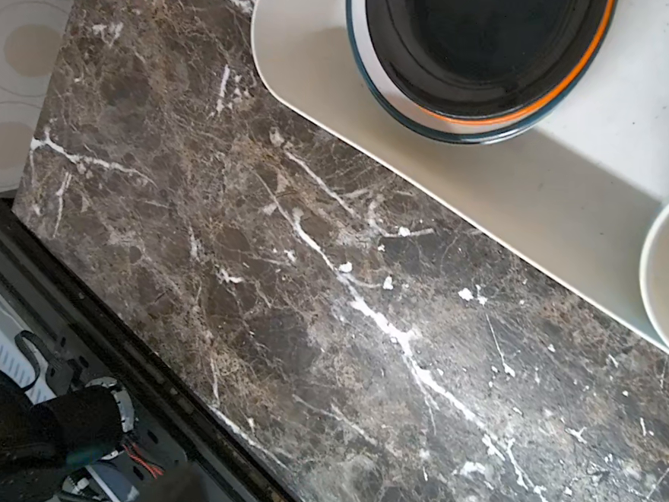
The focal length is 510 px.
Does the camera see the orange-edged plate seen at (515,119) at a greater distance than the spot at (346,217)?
No
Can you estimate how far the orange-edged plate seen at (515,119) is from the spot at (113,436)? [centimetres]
45.6
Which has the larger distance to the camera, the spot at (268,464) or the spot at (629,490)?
spot at (268,464)
